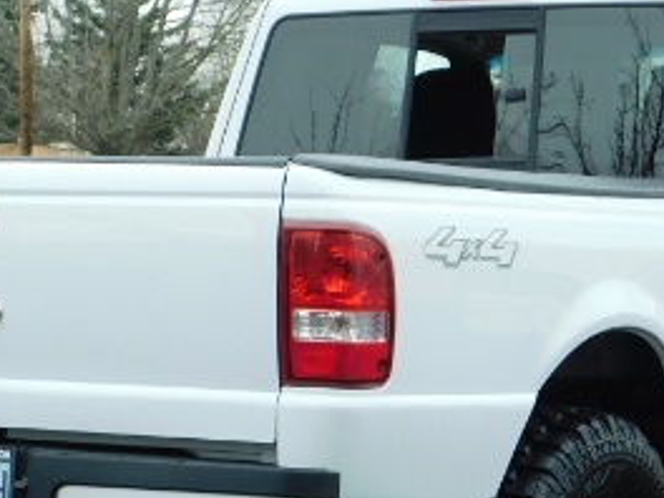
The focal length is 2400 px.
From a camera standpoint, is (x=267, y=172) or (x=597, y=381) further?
(x=597, y=381)

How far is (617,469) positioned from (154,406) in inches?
46.8

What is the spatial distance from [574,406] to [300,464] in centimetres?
119

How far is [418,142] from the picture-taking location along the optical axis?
22.5ft

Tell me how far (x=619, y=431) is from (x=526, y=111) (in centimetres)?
147

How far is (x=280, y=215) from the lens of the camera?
4714 millimetres

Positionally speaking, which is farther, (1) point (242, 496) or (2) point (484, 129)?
(2) point (484, 129)

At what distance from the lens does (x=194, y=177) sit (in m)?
4.81

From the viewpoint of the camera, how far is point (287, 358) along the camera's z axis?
4720 millimetres

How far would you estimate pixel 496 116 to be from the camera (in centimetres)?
674

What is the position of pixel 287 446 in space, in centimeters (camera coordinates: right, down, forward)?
(-9, 39, 469)

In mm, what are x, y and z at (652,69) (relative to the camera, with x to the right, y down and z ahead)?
(880, -493, 6602)

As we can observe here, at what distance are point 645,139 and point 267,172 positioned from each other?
203cm

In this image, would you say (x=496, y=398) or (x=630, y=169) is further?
(x=630, y=169)

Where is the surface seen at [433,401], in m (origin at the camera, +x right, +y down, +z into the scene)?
(0.21, 0.31, 4.85)

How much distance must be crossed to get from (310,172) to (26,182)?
67 centimetres

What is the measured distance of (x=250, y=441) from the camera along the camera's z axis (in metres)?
4.72

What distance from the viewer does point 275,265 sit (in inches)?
186

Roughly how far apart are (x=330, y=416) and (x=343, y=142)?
246 cm

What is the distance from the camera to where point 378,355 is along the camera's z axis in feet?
15.5

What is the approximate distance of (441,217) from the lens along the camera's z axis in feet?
16.0
